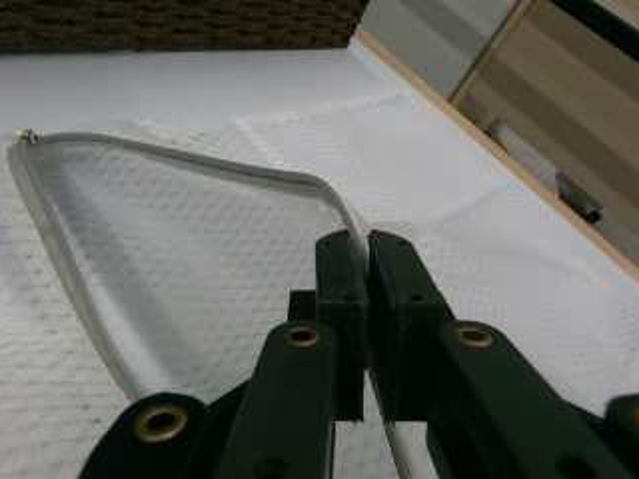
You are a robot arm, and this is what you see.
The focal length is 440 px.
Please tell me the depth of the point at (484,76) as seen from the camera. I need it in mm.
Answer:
The z-distance from the camera to the point at (484,76) is 1354 millimetres.
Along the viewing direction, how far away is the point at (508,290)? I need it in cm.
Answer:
From where the picture was taken, the point at (508,290) is about 26.3 centimetres away.
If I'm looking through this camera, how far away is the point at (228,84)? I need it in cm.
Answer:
From where the picture was taken, the point at (228,84) is about 28.7 centimetres away.
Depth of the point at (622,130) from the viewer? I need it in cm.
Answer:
From where the picture was taken, the point at (622,130) is about 116.8 centimetres away.
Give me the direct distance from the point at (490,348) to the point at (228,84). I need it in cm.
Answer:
The real-world distance between the point at (490,348) and the point at (228,84) is approximately 26.5 centimetres.
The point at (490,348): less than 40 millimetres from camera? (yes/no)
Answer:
No.
